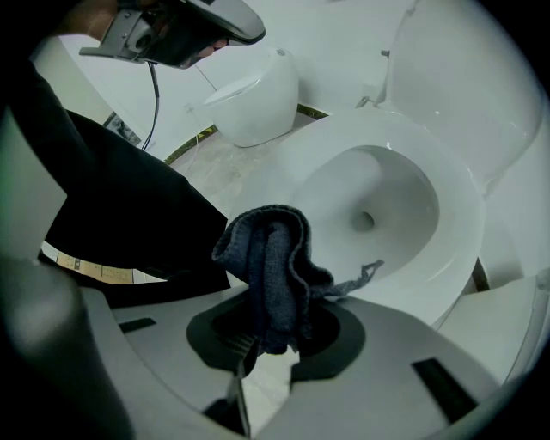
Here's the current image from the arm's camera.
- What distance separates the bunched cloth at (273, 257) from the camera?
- 0.081m
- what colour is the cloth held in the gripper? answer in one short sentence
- the cloth is a dark navy blue.
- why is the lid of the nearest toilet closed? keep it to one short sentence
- it isn't closed, the lid is up and you can see into the bowl.
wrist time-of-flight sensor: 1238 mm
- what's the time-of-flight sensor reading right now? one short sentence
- the time-of-flight sensor reads 1238 mm.
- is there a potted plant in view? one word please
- no
